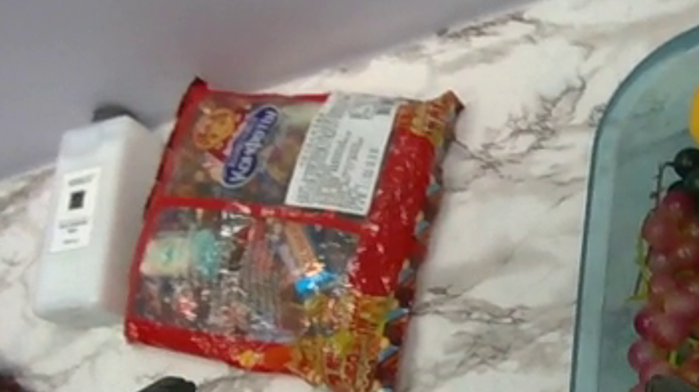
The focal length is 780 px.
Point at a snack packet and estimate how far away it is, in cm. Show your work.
Position in the image: (293, 203)
Opposite edges: (254, 371), (318, 95)
Apparent size = sqrt((318 - 254)^2 + (371 - 95)^2) = 283 px
True size: about 19.8 cm
Depth = focal length * true size / apparent size = 780 * 19.8 / 283 = 54.6 cm
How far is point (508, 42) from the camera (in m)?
0.554
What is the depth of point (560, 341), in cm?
47.5
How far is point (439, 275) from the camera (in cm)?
52.0
